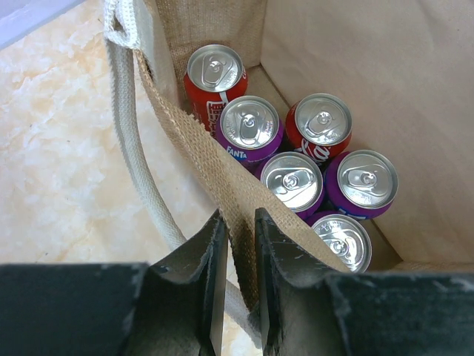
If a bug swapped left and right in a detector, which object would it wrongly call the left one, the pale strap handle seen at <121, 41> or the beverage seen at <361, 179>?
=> the beverage
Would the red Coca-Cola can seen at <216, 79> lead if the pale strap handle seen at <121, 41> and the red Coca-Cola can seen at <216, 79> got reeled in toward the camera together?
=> no
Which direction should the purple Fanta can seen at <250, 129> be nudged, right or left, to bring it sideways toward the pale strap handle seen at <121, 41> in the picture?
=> left
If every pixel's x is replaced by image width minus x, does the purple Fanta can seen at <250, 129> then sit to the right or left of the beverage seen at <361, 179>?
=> right
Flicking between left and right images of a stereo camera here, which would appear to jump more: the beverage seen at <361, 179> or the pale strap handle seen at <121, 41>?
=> the pale strap handle
